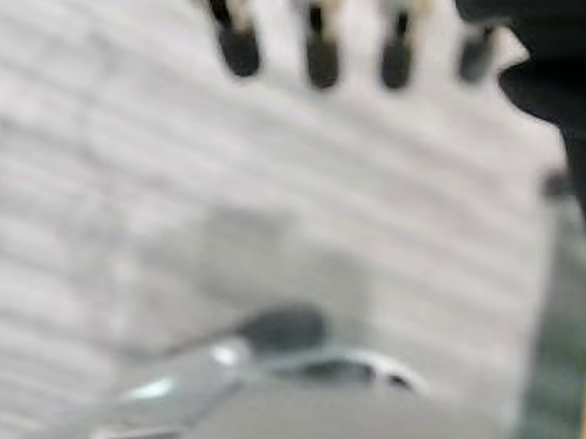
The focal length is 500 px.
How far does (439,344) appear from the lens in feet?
1.953

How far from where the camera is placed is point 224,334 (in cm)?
52.9

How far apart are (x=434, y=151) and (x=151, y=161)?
34.8 cm

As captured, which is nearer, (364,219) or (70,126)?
(70,126)

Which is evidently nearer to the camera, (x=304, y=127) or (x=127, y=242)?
(x=127, y=242)

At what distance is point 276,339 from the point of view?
54.4cm

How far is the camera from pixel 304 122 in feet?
1.940

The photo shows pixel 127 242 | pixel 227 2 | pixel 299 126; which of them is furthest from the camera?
pixel 299 126

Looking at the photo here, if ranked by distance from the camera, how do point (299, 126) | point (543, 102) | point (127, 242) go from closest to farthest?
point (543, 102)
point (127, 242)
point (299, 126)

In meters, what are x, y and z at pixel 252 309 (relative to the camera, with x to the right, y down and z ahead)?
(-0.040, 0.093, 0.541)

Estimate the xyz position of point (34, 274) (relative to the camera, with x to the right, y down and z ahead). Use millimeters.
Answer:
(-236, 49, 493)

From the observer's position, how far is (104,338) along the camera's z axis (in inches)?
19.63

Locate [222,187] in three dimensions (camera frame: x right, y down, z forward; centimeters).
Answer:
(-7.4, -3.6, 55.3)

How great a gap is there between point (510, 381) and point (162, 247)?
442 millimetres

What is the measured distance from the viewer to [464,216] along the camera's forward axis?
2.080 feet

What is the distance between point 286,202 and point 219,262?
99mm

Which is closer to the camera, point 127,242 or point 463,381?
point 127,242

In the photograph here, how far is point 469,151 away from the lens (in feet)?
2.138

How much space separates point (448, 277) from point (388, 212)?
0.111 m

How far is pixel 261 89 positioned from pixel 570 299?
0.492 m

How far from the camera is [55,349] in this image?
1.598ft

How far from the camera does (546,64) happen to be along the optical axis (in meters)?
0.062

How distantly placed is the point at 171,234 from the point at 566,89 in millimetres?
499
